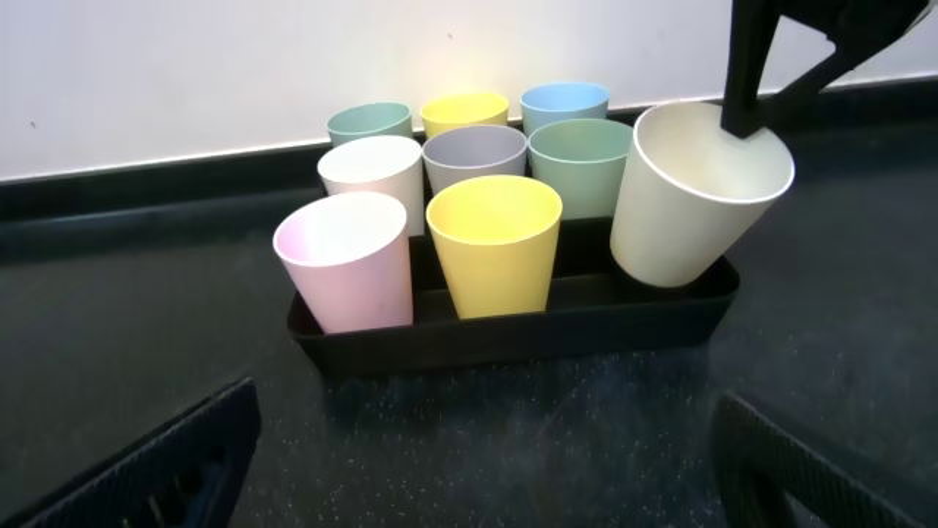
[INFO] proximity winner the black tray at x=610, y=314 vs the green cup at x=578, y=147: The black tray
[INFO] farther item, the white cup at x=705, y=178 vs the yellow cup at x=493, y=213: The yellow cup
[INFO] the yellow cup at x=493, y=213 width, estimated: 2.5 inches
